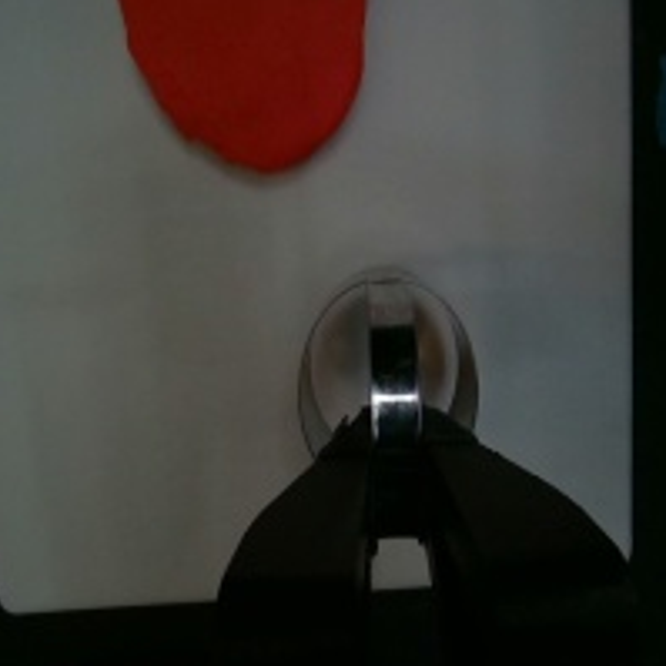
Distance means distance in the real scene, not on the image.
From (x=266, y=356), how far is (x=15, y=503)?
12.4cm

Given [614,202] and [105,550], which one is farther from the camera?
[105,550]

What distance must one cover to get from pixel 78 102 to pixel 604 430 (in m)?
0.240

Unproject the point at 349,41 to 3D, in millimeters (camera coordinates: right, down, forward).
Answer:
(7, -84, 206)

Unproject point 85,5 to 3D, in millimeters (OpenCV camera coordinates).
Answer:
(-100, -99, 222)

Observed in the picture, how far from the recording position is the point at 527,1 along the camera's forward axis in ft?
0.678

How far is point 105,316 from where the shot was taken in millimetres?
229

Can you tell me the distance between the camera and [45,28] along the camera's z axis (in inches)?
8.81

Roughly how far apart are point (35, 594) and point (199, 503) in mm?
83

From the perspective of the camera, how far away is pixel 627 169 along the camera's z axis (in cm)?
20.6

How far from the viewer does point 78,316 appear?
0.755 ft

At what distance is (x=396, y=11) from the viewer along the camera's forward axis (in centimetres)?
21.1

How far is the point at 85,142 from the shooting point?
0.739 feet

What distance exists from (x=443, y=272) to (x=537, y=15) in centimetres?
8.4

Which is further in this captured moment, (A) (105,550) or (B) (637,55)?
(A) (105,550)

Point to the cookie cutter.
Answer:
[389, 349]

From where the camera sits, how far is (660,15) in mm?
202

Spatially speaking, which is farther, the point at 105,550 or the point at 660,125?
the point at 105,550
